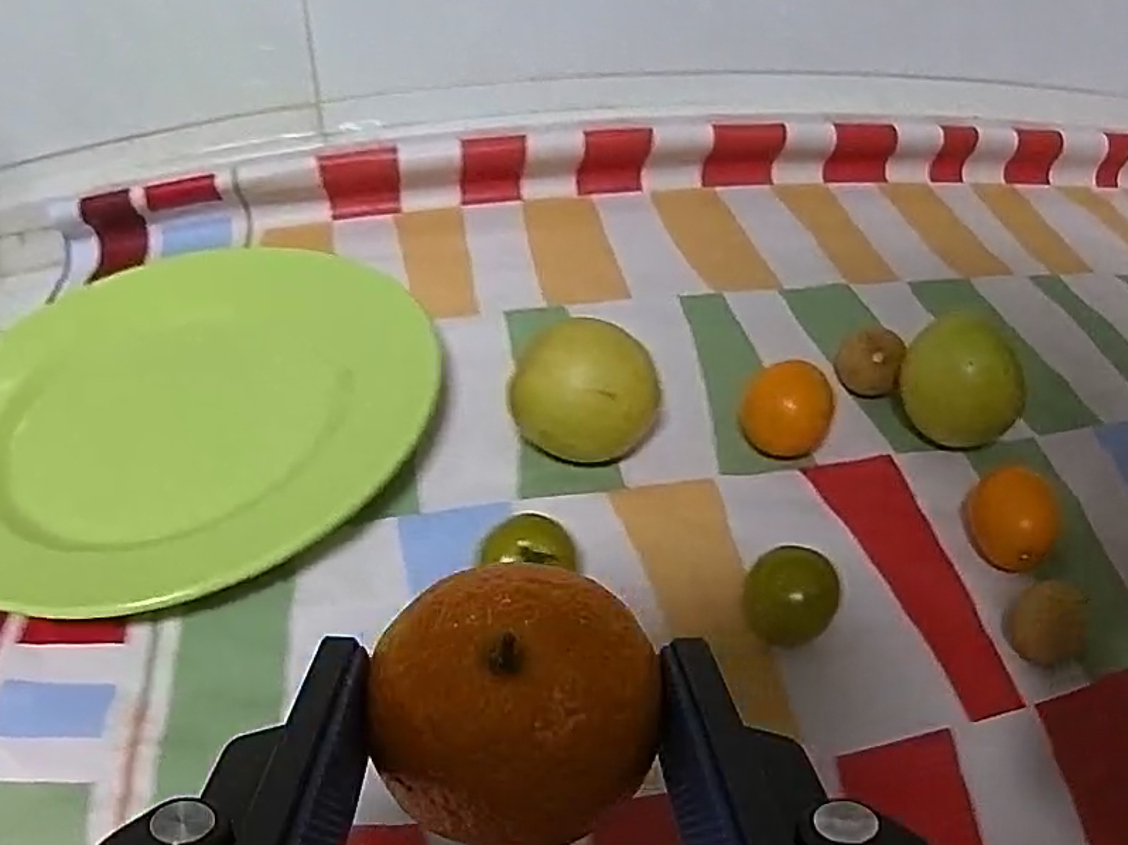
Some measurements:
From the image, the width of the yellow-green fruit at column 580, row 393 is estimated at 1.9 in.
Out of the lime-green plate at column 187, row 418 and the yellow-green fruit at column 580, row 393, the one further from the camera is the lime-green plate.
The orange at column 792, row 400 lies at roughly 11.2 in from the camera.
